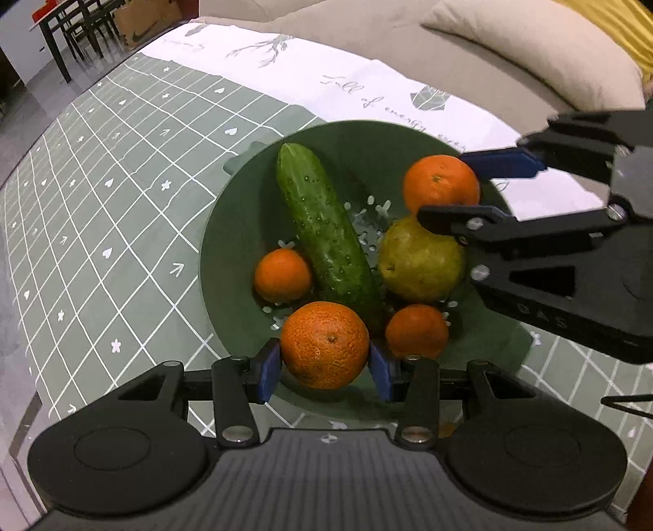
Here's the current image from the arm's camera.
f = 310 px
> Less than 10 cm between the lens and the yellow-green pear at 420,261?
no
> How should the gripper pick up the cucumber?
Grip it gently across its middle, with the jaws on either side of its narrow width, so it stays balanced and isn't bruised.
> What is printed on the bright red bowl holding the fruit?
The bowl is green rather than red, with a pale speckled pattern inside.
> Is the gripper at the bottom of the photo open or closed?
It is open.
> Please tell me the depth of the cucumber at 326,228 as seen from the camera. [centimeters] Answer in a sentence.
It's about 19.3 cm away.
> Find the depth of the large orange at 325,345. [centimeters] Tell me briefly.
Close to 13.1 cm.
